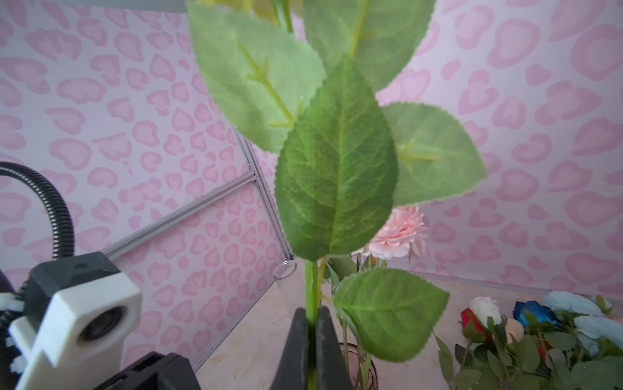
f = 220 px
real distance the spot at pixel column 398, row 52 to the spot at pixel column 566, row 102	550 millimeters
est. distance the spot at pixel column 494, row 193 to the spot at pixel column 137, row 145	939 millimeters
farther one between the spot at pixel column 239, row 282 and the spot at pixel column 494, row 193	the spot at pixel column 239, row 282
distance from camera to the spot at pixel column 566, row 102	388 millimeters
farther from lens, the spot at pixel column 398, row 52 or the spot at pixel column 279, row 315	the spot at pixel column 279, row 315
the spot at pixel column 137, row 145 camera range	624 millimeters
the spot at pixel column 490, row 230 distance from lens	535 millimeters
